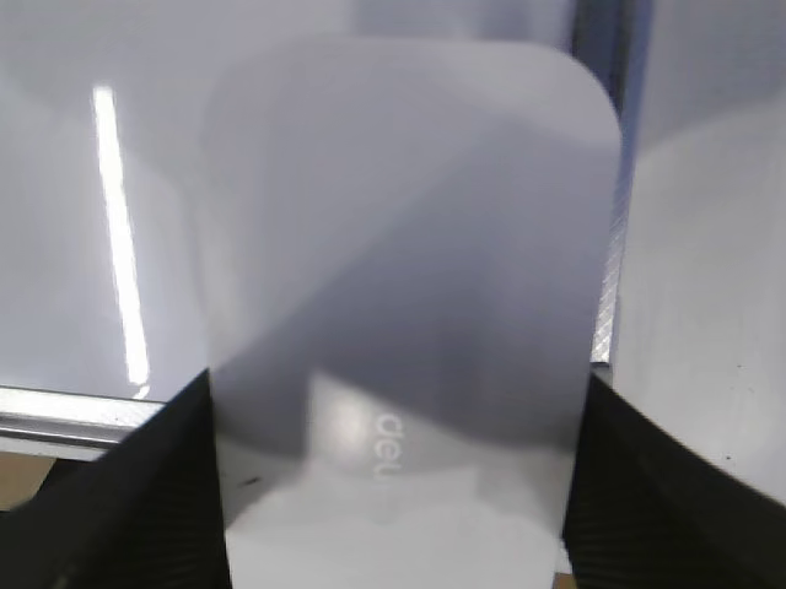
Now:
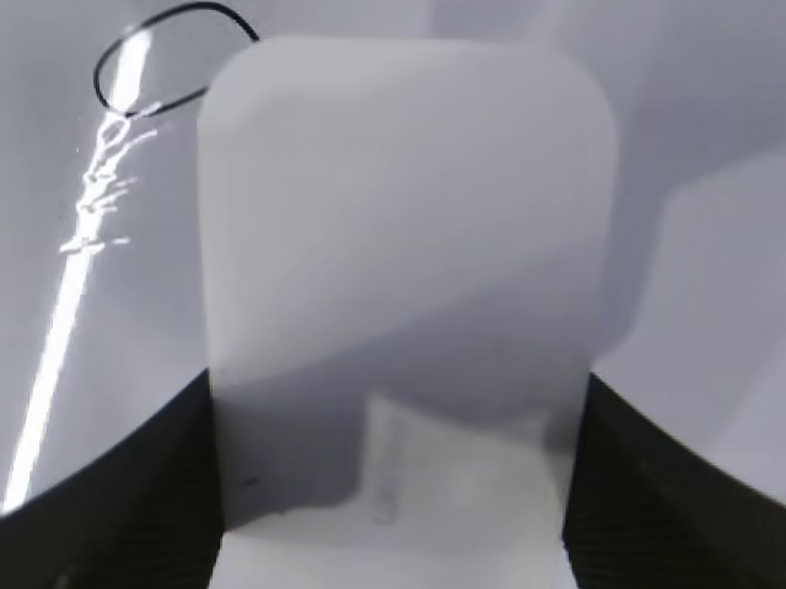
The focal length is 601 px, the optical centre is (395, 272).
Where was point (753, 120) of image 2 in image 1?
out of view
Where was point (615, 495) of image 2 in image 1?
on the gripper
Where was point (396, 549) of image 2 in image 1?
out of view
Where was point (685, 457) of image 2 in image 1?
on the gripper
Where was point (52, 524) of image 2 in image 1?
on the gripper
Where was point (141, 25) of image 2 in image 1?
out of view
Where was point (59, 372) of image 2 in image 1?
out of view
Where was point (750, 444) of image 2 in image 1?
out of view
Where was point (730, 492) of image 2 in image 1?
on the gripper
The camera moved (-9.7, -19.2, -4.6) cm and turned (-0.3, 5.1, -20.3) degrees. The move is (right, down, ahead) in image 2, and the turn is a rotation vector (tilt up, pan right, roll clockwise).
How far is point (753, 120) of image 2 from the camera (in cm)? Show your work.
Same point in image 1: out of view, so can't triangulate
Depth by eye ≈ 16.9 cm
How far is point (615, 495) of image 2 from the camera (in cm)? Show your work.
Same point in image 1: it moves with the camera, so can't triangulate
Depth by eye ≈ 8.6 cm
